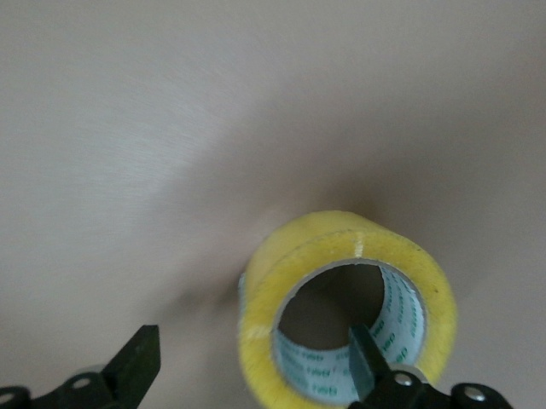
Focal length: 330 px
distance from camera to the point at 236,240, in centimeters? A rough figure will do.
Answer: 19 cm.
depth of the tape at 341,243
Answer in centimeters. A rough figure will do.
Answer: 14 cm.
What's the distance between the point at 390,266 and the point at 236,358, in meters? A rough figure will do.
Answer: 0.12 m.
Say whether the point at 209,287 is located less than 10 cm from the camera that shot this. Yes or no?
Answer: No.
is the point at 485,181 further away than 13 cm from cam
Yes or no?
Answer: Yes.
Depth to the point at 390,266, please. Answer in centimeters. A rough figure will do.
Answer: 15 cm.
